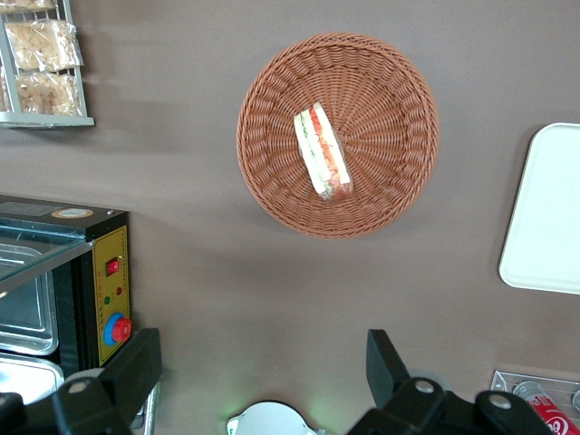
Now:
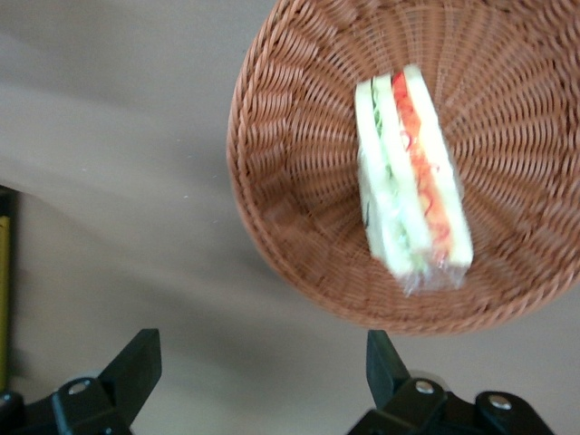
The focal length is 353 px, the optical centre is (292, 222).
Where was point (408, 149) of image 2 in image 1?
[318, 141]
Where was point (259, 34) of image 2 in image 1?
[243, 105]
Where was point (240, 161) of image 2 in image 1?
[245, 165]
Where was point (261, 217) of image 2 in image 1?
[261, 191]
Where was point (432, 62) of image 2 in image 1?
[327, 98]
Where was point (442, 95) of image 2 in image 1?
[336, 113]
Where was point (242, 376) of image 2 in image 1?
[271, 296]
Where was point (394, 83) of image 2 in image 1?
[311, 112]
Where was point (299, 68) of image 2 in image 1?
[265, 114]
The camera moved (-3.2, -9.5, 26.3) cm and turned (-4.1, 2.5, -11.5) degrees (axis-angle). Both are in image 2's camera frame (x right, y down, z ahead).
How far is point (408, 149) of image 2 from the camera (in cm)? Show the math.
In image 1: (318, 141)
Lens distortion: small
Without the rotation = (318, 141) rotated by (4.1, -2.5, 11.5) degrees = (321, 120)
Parallax in x = 321 − 408 = -87 px
Pixels from centre = 321 − 292 = 29 px
Depth = (focal length × move right − pixels from centre × move ahead) ÷ parallax = (353 × (-3.2) − 29 × 26.3) ÷ (-87) = (-1129.6 − 762.7) ÷ (-87) = -1892.3 ÷ (-87) = 21.8 cm
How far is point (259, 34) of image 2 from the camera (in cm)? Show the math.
In image 1: (243, 105)
Lens distortion: small
Without the rotation = (243, 105) rotated by (4.1, -2.5, 11.5) degrees = (253, 66)
Parallax in y = 66 − 34 = 32 px
Pixels from centre = 66 − 222 = -156 px
Depth = (focal length × move down − pixels from centre × move ahead) ÷ parallax = (353 × (-9.5) − (-156) × 26.3) ÷ 32 = (-3353.5 − (-4102.8)) ÷ 32 = 749.3 ÷ 32 = 23.4 cm
